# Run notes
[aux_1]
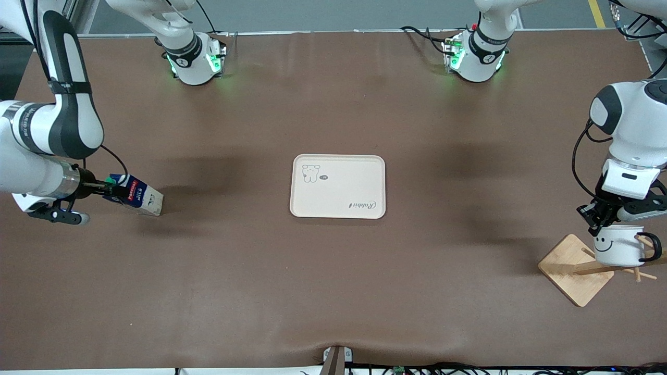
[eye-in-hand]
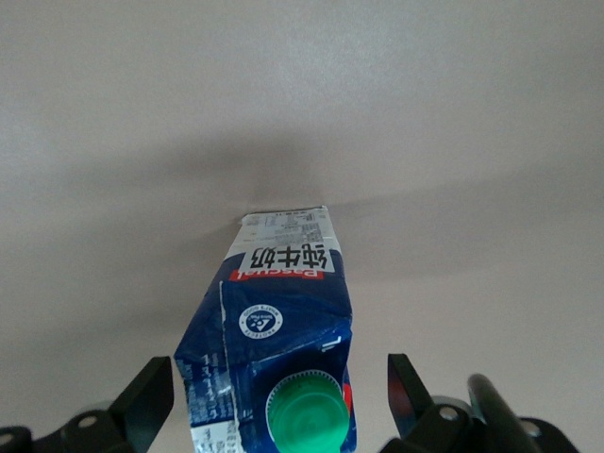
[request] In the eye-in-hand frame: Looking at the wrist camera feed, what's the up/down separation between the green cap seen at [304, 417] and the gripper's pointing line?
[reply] down: 0.5 cm
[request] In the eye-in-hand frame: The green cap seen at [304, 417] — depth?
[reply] 13.2 cm
